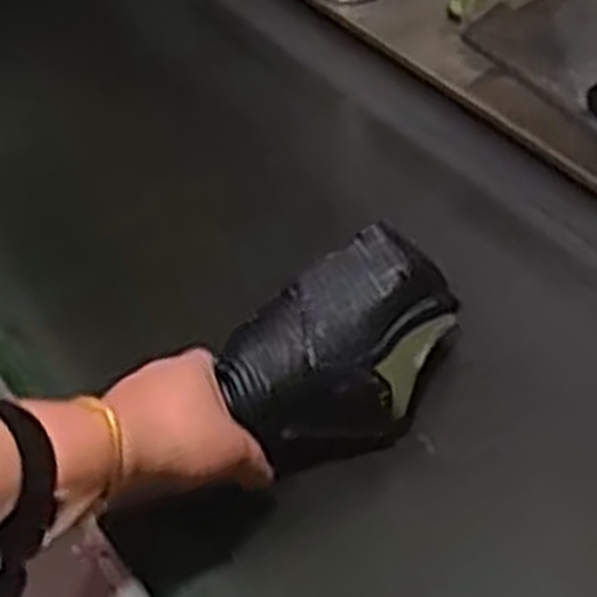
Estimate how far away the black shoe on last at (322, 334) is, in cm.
73.4
